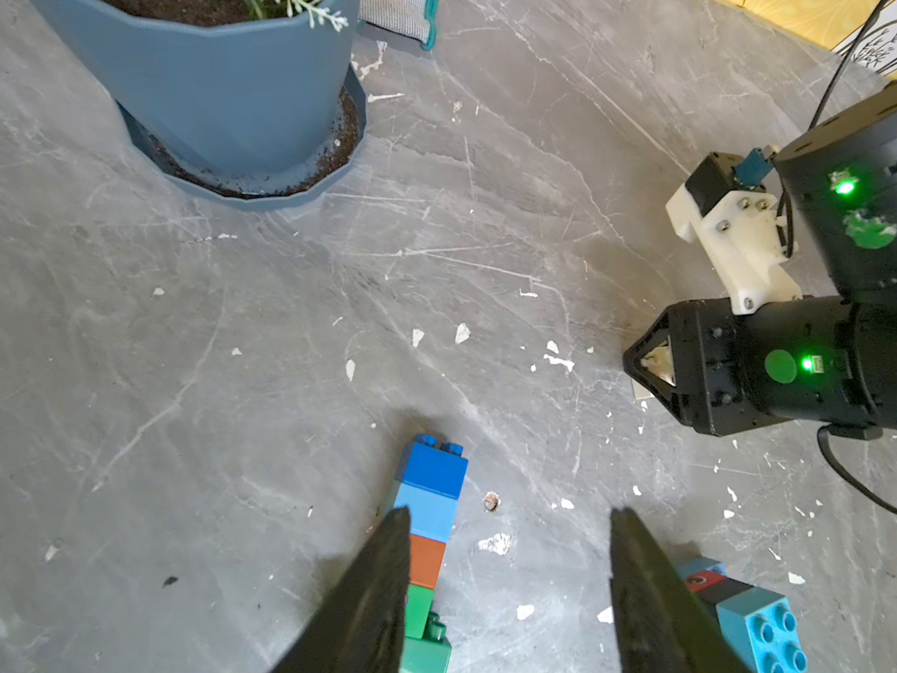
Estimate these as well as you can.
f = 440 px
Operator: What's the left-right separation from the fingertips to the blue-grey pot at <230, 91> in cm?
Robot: Maybe 11.4 centimetres left.
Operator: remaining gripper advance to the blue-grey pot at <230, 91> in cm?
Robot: 13.5 centimetres in the pointing direction.
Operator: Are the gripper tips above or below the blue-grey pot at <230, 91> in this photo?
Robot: In the photo, the gripper tips are below the blue-grey pot at <230, 91>.
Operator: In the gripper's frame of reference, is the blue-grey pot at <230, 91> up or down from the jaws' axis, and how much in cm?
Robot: 7.4 centimetres up in the wrist view.
